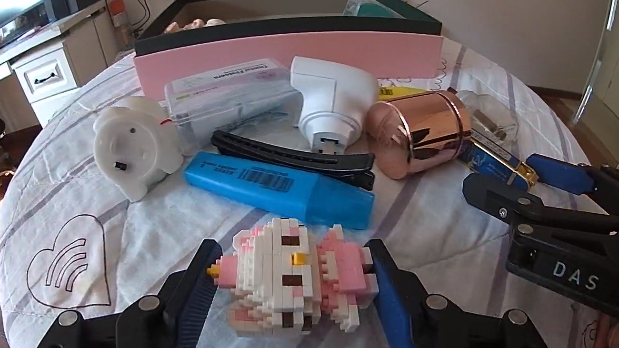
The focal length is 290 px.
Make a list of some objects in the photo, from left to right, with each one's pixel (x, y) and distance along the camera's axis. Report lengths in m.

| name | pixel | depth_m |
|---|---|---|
| white plastic adapter | [133, 149] | 0.139 |
| clear plastic box | [255, 93] | 0.182 |
| blue highlighter | [310, 198] | 0.133 |
| white plastic adapter | [338, 98] | 0.159 |
| black hair clip | [355, 170] | 0.137 |
| pink box | [394, 54] | 0.237 |
| rose gold cylinder | [412, 134] | 0.136 |

